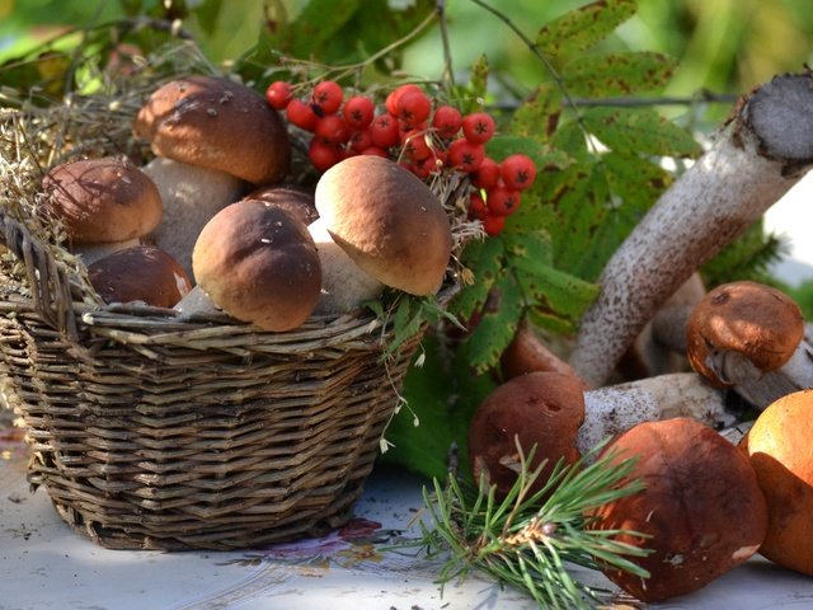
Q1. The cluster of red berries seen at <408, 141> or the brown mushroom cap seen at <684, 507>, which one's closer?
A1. the brown mushroom cap

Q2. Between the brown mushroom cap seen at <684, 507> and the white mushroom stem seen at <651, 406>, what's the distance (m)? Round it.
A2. about 0.10 metres

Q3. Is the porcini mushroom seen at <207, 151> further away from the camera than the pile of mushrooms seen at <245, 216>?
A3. yes

